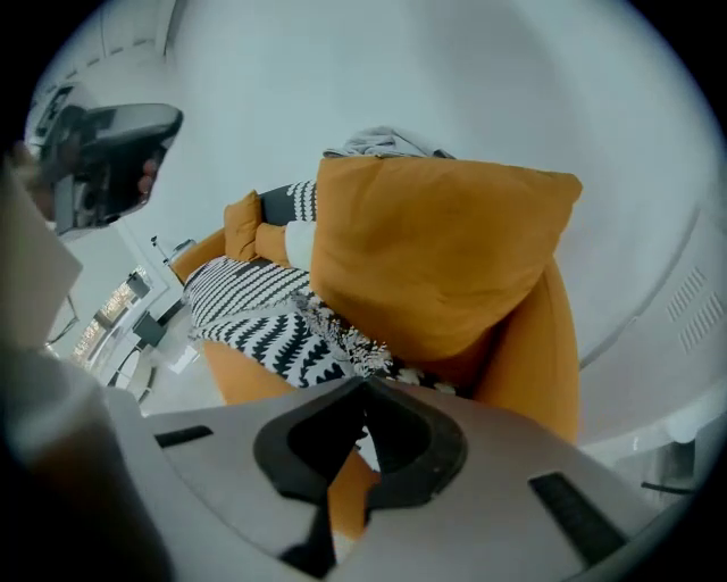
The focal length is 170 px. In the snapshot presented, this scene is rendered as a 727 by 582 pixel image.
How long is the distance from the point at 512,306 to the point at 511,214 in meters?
0.117

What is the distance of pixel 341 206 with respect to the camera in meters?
0.330

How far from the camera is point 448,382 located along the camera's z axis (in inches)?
9.91

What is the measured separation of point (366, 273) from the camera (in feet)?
1.041

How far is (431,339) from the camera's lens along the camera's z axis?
0.233m

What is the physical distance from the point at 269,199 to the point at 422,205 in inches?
31.59

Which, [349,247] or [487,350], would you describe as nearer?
[487,350]

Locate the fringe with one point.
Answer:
[342,347]

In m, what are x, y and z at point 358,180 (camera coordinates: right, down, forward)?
(-0.011, -0.205, 0.289)

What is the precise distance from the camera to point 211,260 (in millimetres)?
973

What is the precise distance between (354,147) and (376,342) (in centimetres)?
46.4

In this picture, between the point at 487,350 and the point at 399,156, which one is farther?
the point at 399,156

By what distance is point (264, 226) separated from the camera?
2.392ft

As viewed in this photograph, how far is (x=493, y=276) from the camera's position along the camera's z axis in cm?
18.1

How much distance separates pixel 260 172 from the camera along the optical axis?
0.702 m

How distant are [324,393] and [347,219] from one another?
0.314 metres

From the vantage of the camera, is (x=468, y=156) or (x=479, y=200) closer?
(x=479, y=200)

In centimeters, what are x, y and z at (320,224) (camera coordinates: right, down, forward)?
(-10.7, -16.3, 40.5)
